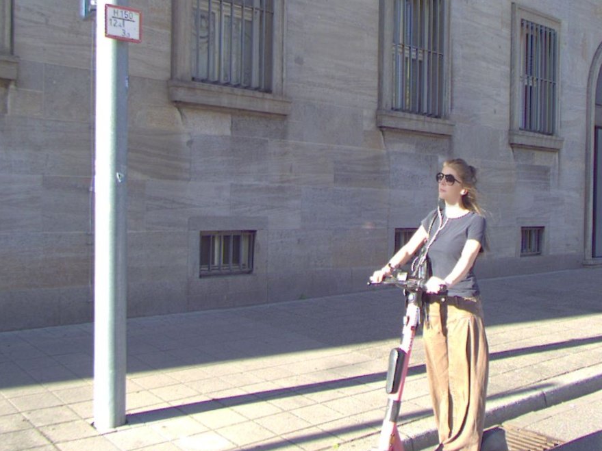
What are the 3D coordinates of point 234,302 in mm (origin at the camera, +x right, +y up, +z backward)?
(-803, -885, -8243)

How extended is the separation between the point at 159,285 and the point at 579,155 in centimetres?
939

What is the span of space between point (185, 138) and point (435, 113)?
4.58m

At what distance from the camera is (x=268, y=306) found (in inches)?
321

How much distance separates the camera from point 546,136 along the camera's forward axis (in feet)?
40.9

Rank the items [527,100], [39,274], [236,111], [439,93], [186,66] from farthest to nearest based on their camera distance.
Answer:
[527,100]
[439,93]
[236,111]
[186,66]
[39,274]

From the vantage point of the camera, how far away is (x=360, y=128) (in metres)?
9.53

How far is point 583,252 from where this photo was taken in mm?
13568

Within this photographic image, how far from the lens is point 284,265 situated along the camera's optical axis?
8733 millimetres

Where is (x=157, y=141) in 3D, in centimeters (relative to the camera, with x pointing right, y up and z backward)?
(-159, 90, -754)

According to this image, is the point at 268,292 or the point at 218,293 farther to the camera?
the point at 268,292

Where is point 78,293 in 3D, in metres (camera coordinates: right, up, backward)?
(-2.18, -0.65, -6.73)

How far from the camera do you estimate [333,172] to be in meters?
9.24

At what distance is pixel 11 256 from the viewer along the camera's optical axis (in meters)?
6.59

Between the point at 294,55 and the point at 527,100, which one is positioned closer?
the point at 294,55

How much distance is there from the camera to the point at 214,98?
25.8 ft

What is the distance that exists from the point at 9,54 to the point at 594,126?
11278 millimetres

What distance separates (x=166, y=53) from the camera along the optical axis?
7574mm

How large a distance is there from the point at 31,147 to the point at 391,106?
511 cm

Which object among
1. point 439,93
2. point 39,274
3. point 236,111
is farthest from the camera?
point 439,93

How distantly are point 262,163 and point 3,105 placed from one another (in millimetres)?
3097

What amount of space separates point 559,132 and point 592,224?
85.6 inches
